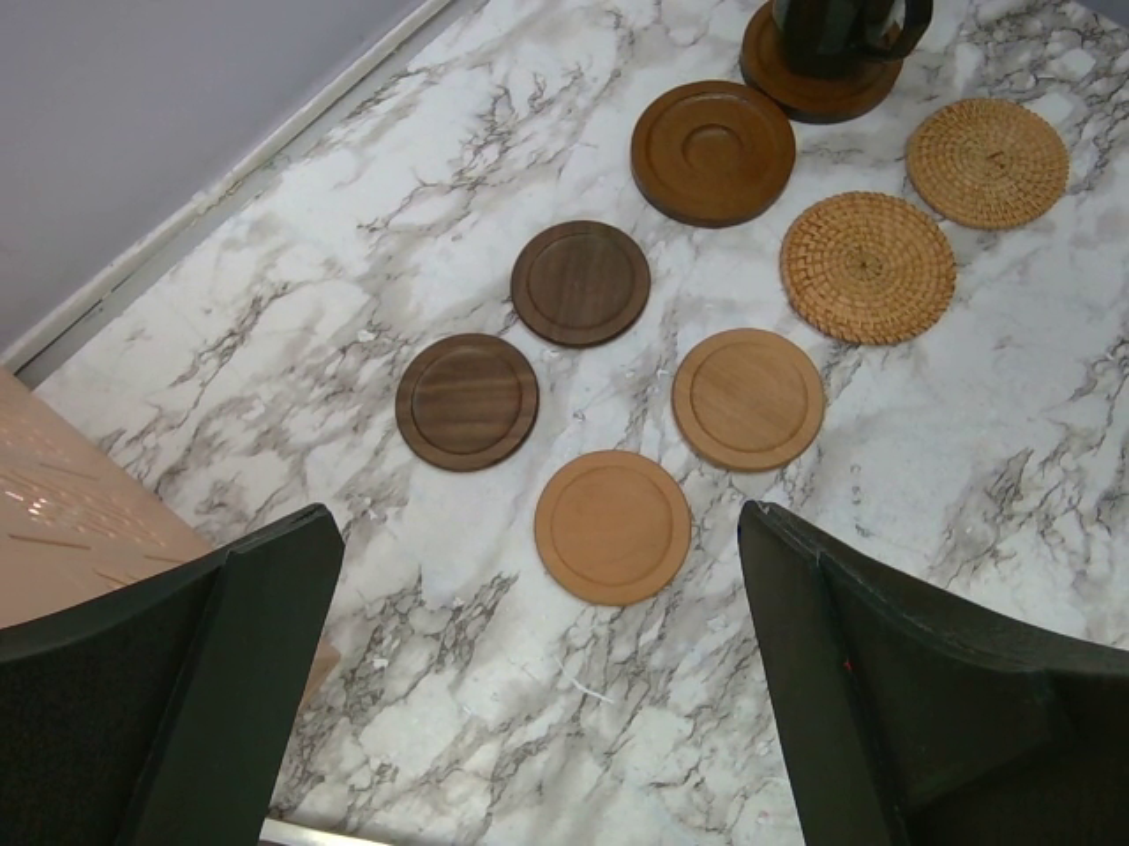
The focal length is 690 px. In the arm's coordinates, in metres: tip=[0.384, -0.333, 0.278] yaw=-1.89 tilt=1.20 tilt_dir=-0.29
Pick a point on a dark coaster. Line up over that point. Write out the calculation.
Dark coaster: pixel (583, 277)
Where the gripper would land: (591, 610)
Offset right in the picture ≈ -0.002 m
Offset up in the picture ≈ 0.208 m
Picture right, in the arm's axes = (cos(yaw), sin(yaw)) = (cos(-1.89), sin(-1.89)) = (-0.314, -0.949)
Picture up, in the arm's axes = (-sin(yaw), cos(yaw)) = (0.949, -0.314)
Move = offset right × picture right + offset up × picture up = -0.002 × (-0.314, -0.949) + 0.208 × (0.949, -0.314) = (0.198, -0.063) m
New position = tip + move = (0.384, -0.333) + (0.198, -0.063) = (0.582, -0.396) m
Length of the move = √(0.198² + (-0.063)²) = 0.208 m
Lined up already (within 0.02 m)? 0.208 ≥ 0.02, so no
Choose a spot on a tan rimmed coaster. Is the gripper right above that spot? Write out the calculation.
Tan rimmed coaster: pixel (868, 268)
Where the gripper would land: (591, 610)
Offset right in the picture ≈ 0.178 m
Offset up in the picture ≈ 0.205 m
Picture right, in the arm's axes = (cos(yaw), sin(yaw)) = (cos(-1.89), sin(-1.89)) = (-0.314, -0.949)
Picture up, in the arm's axes = (-sin(yaw), cos(yaw)) = (0.949, -0.314)
Move = offset right × picture right + offset up × picture up = 0.178 × (-0.314, -0.949) + 0.205 × (0.949, -0.314) = (0.139, -0.233) m
New position = tip + move = (0.384, -0.333) + (0.139, -0.233) = (0.523, -0.566) m
Length of the move = √(0.139² + (-0.233)²) = 0.271 m
Lined up (within 0.02 m)? 0.271 ≥ 0.02, so no
